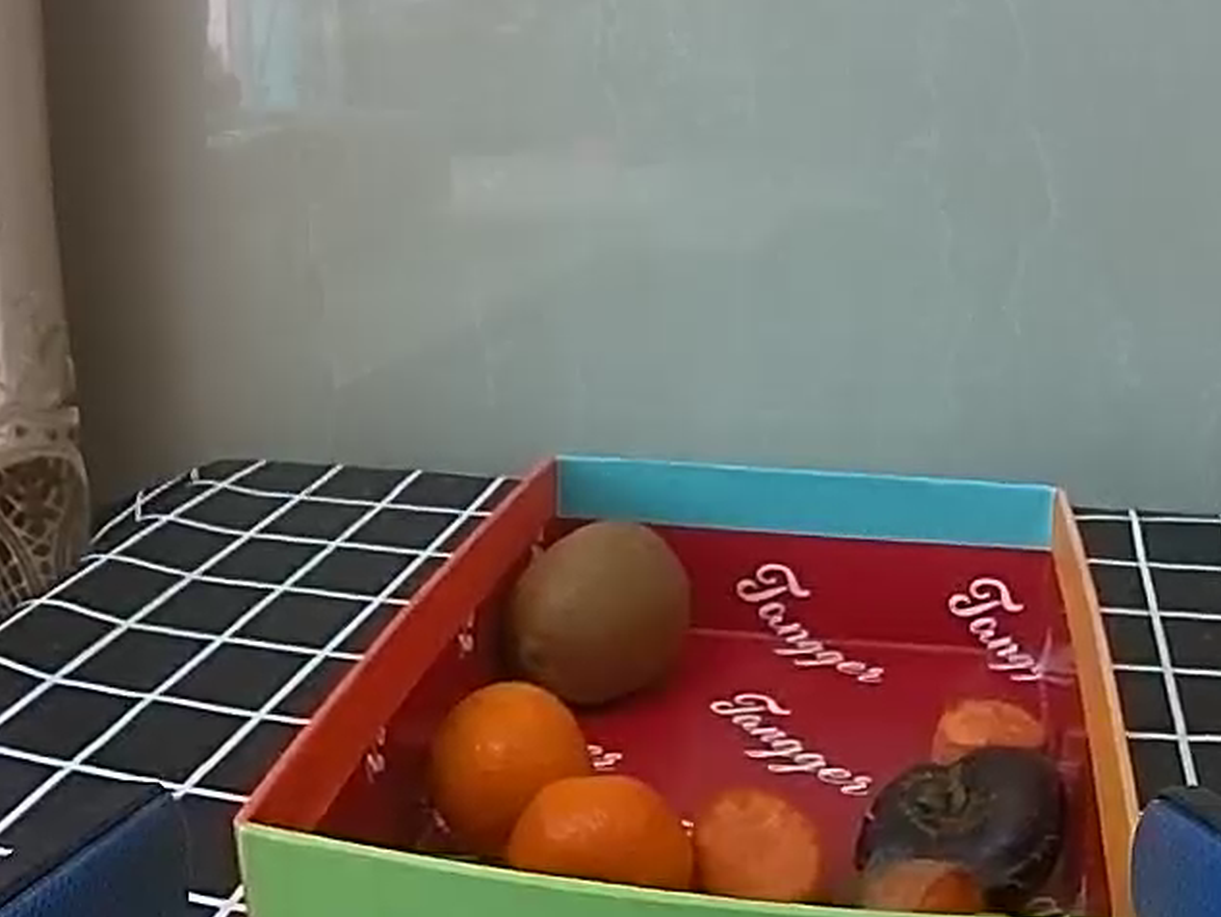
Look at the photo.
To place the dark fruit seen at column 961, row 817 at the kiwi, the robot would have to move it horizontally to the left in the image.
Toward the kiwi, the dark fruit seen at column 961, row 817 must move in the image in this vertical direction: up.
